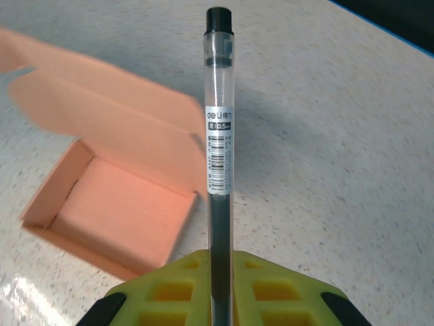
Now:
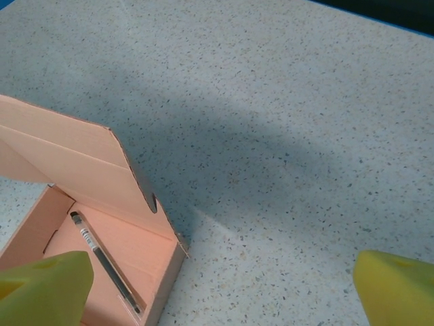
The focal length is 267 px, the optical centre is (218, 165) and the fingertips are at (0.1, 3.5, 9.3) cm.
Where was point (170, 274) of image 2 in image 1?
[186, 222]
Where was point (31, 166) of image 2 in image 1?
[70, 120]
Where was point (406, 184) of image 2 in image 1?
[376, 167]
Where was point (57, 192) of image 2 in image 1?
[82, 146]
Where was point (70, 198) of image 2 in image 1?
[92, 152]
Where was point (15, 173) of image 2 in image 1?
[50, 124]
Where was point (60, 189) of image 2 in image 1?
[85, 143]
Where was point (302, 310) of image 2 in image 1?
[287, 255]
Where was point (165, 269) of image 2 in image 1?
[183, 219]
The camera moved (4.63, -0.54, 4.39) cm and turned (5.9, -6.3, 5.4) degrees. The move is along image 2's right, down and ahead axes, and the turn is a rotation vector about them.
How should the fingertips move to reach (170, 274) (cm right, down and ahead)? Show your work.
In image 1: (186, 222)
Lens distortion: small
Corrected for the turn = (186, 222) rotated by (-5.9, 6.3, -5.4) degrees = (222, 253)
Shift in x = 222 − 170 = 52 px
Pixels from centre = 222 − 218 = 4 px
Depth = (focal length × move right − pixels from centre × move ahead) ÷ shift = (267 × 4.63 − 4 × 4.39) ÷ 52 = (1236.21 − 17.56) ÷ 52 = 1218.65 ÷ 52 = 23.4 cm
Right of the camera = (x − centre x) × depth ÷ focal length = (170 − 218) × 23.4 ÷ 267 = -4.2 cm
Down from the camera = (y − centre y) × depth ÷ focal length = (274 − 165) × 23.4 ÷ 267 = 9.6 cm
Offset = (right, down, depth) − fingertips = (-4.2, 9.6, 23.4) − (0.1, 3.5, 9.3) = (-4.3, 6.1, 14.1) cm
Is that point where the fingertips would close? no
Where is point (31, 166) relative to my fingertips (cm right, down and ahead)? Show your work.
In image 1: (70, 120)
Lens distortion: small
Corrected for the turn = (70, 120) rotated by (-5.9, 6.3, -5.4) degrees = (105, 161)
Shift in x = 105 − 31 = 74 px
Pixels from centre = 105 − 218 = -113 px
Depth = (focal length × move right − pixels from centre × move ahead) ÷ shift = (267 × 4.63 − (-113) × 4.39) ÷ 74 = (1236.21 − (-496.07)) ÷ 74 = 1732.28 ÷ 74 = 23.4 cm
Right of the camera ≈ -16.6 cm
Down from the camera ≈ 0.1 cm
Offset = (right, down, depth) − fingertips = (-16.6, 0.1, 23.4) − (0.1, 3.5, 9.3) = (-16.7, -3.4, 14.1) cm
Is that point where the fingertips would close? no
